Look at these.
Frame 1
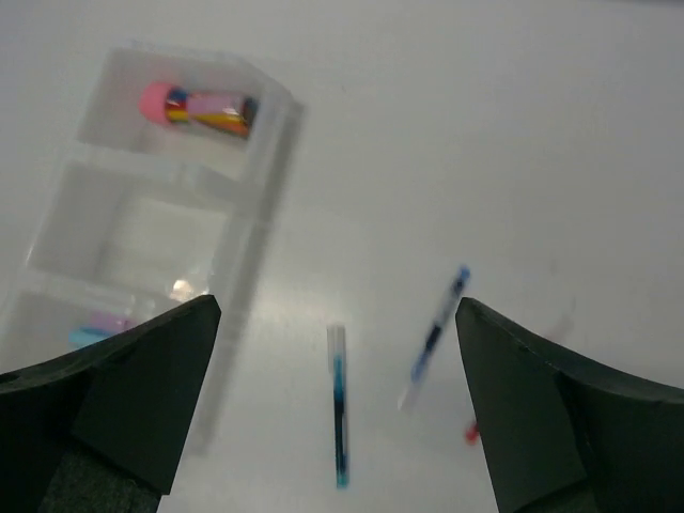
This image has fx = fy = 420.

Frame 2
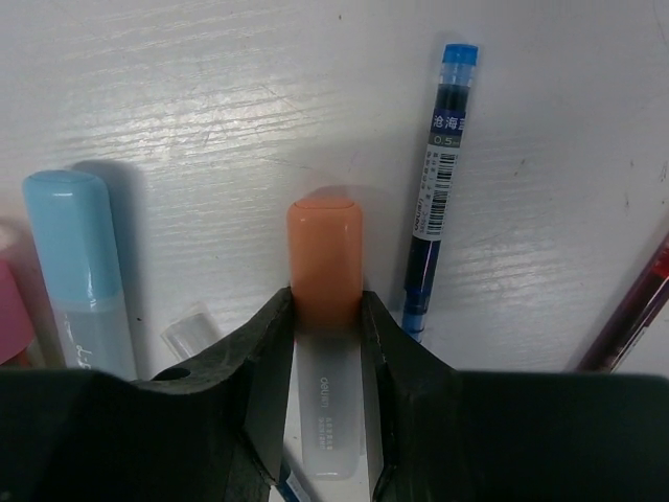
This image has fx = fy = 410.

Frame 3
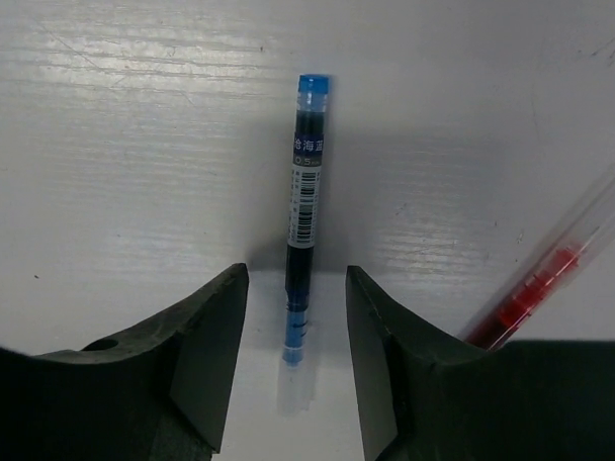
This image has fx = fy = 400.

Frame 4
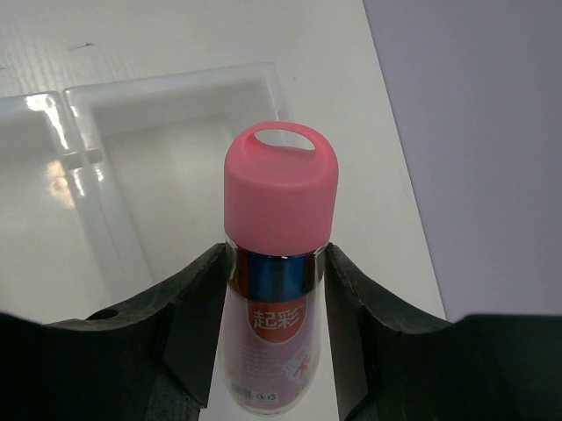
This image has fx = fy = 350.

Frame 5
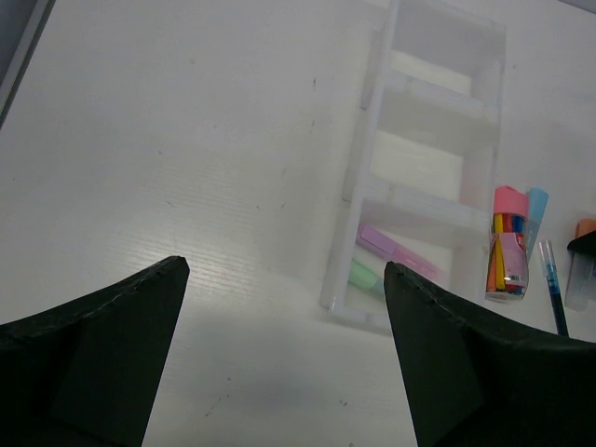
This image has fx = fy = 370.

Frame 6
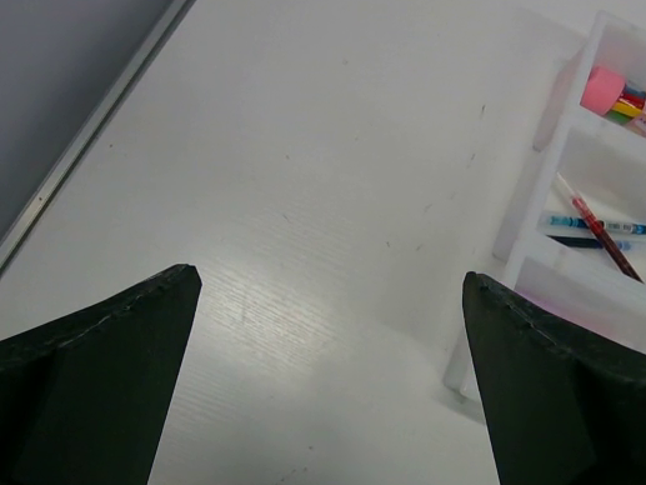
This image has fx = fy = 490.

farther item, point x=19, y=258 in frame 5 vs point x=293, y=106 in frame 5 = Point x=293, y=106 in frame 5.
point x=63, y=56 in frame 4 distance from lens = 23.0 centimetres.
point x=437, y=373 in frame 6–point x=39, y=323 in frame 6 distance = 31.2 centimetres.
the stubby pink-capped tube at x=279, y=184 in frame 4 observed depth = 11.7 centimetres.
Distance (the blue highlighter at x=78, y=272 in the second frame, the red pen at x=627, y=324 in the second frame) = 18.9 centimetres.
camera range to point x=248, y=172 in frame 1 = 38.9 centimetres.
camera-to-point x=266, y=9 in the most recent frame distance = 47.5 centimetres.
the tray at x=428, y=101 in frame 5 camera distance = 37.4 centimetres.
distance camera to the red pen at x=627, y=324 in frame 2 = 14.4 centimetres.
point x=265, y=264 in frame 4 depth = 12.7 centimetres.
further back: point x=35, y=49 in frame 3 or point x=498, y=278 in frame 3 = Point x=498, y=278 in frame 3.
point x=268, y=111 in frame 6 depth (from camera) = 44.6 centimetres.
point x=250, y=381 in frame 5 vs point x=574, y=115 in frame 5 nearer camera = Point x=250, y=381 in frame 5.
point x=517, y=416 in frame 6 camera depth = 10.1 centimetres.
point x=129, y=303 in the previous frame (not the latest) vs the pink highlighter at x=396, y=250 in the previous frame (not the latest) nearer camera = Point x=129, y=303 in the previous frame (not the latest).
